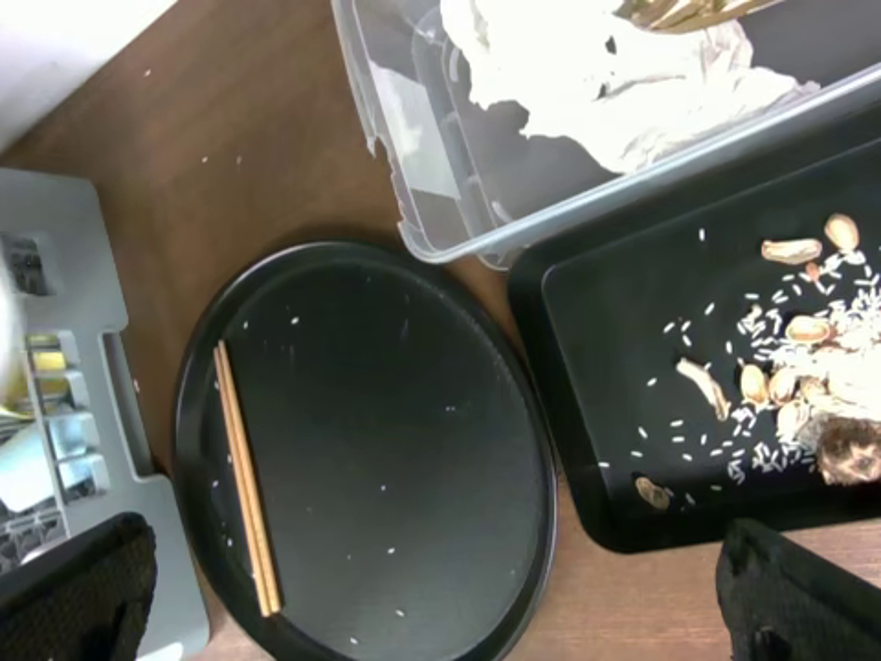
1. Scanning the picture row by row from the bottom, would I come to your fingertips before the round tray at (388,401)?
Yes.
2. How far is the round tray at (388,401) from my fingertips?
Approximately 14.2 inches.
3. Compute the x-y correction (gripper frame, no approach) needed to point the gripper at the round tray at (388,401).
Left: 1.4 inches; down: 6.6 inches.
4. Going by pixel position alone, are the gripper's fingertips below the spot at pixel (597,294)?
Yes.
